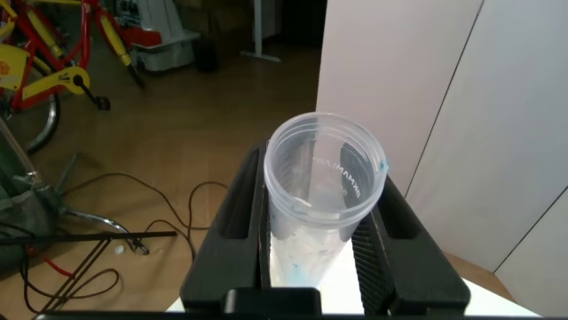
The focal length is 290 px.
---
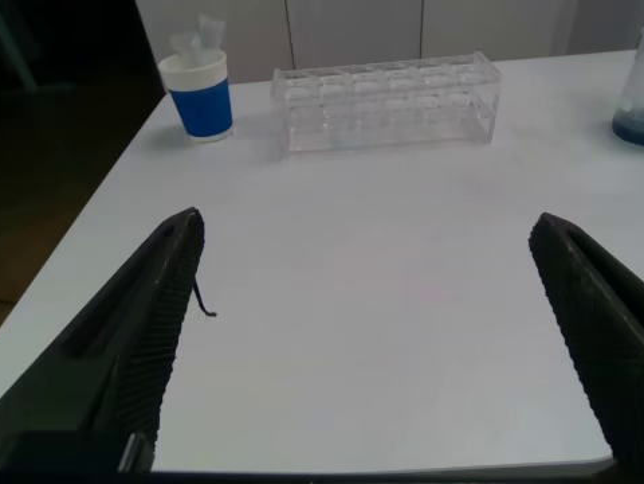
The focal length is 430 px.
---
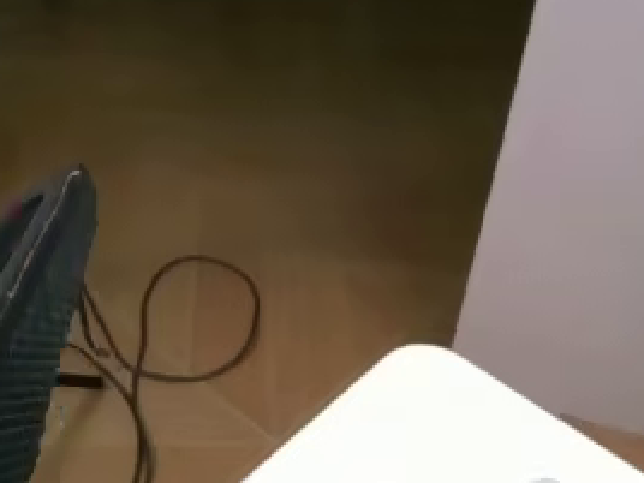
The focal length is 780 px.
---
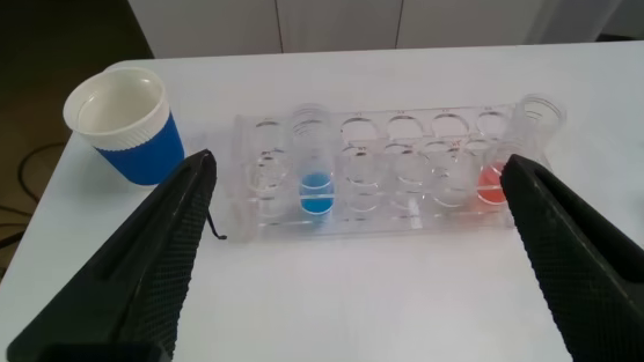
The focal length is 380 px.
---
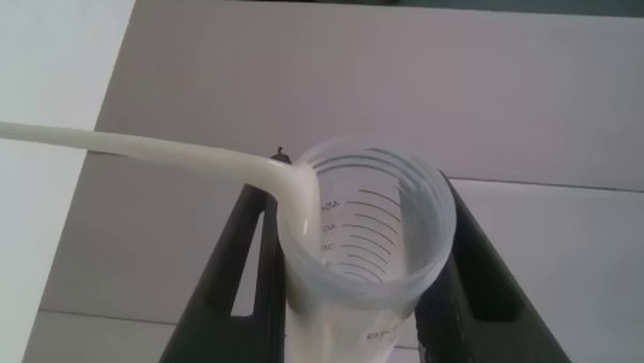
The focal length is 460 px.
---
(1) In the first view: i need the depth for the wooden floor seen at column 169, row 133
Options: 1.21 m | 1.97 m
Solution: 1.97 m
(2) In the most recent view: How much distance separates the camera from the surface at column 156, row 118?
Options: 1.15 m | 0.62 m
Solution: 1.15 m
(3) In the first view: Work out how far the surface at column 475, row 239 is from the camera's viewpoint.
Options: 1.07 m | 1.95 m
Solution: 1.07 m
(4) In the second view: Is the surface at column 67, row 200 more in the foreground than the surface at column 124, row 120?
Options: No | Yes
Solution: Yes
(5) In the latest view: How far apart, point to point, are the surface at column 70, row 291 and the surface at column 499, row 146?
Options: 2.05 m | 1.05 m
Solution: 1.05 m
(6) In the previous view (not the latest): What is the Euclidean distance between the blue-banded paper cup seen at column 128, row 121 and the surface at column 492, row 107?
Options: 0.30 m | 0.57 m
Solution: 0.30 m
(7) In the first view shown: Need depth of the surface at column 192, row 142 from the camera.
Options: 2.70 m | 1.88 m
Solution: 1.88 m
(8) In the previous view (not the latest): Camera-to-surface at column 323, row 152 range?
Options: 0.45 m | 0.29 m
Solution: 0.29 m
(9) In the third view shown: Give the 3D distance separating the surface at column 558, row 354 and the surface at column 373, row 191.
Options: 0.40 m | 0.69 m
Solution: 0.69 m
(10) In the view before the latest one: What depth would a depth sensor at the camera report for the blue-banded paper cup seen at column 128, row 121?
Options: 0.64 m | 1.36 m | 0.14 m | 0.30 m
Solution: 0.30 m
